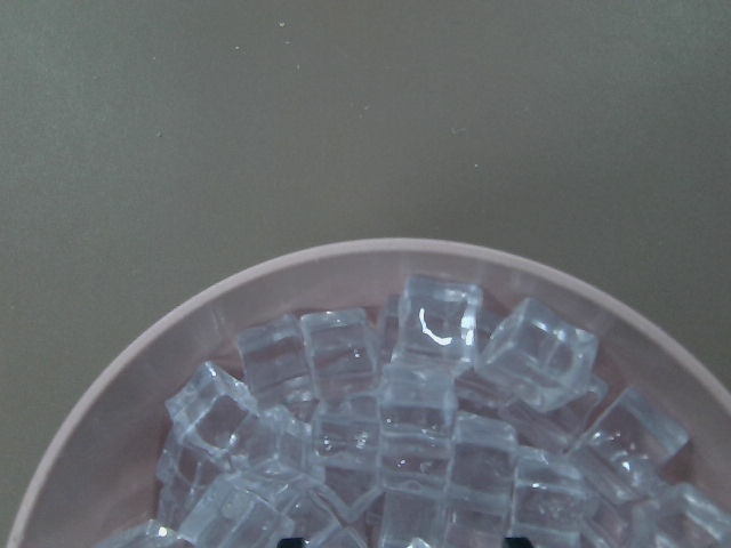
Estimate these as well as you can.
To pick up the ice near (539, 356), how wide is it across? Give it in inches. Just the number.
1.2
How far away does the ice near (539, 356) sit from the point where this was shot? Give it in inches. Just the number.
6.1
